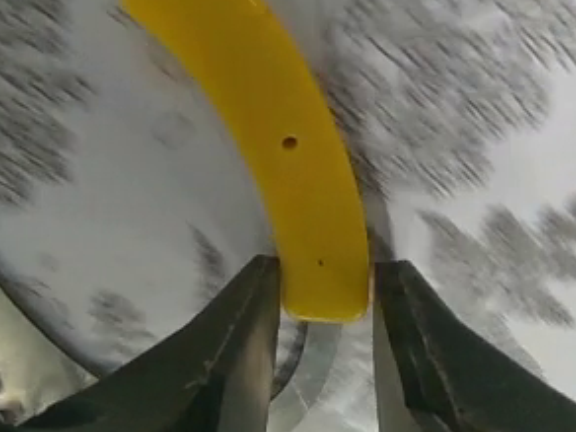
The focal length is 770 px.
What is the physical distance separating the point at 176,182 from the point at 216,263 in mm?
19

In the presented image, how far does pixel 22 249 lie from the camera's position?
14.5 centimetres

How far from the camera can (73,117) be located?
0.439 ft

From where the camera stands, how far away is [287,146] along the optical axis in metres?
0.134

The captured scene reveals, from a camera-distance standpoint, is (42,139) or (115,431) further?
(42,139)

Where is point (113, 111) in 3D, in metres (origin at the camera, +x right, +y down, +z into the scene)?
(-0.030, -0.018, 0.134)

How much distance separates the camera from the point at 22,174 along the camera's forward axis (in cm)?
13.8

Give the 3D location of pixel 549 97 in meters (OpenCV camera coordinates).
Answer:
(0.049, -0.022, 0.140)

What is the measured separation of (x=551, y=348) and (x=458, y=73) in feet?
0.232

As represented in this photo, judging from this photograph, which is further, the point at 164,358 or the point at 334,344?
the point at 334,344

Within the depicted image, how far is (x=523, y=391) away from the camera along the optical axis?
83mm

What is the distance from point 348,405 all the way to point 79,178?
77 millimetres

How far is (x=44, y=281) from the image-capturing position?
5.87 inches

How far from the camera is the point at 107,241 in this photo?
0.479ft

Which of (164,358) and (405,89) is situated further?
(405,89)

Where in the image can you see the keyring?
[257, 91]

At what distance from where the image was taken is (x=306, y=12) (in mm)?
128
